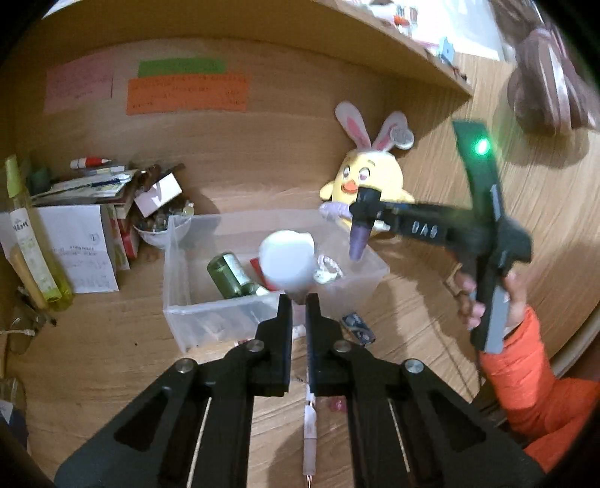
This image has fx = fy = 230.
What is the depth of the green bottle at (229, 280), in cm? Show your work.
True size ≈ 3.9 cm
Opposite edges: (218, 290), (243, 268)
Apparent size = √((243 - 218)² + (290 - 268)²) = 33 px
Depth = focal length · true size / apparent size = 230 · 3.9 / 33 = 27.2 cm
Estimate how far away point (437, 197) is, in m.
0.390
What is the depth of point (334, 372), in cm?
7.2
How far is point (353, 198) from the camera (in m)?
0.417
